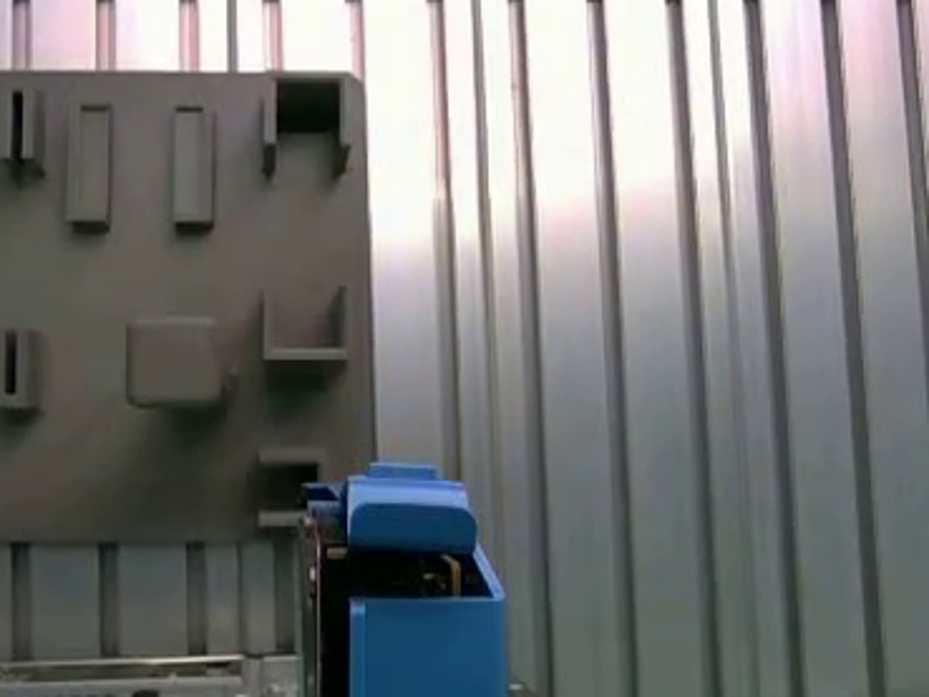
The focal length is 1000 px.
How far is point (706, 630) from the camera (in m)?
0.465
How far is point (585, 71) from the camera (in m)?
0.483
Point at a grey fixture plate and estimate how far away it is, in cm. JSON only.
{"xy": [139, 358], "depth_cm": 31.5}
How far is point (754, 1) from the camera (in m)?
0.493
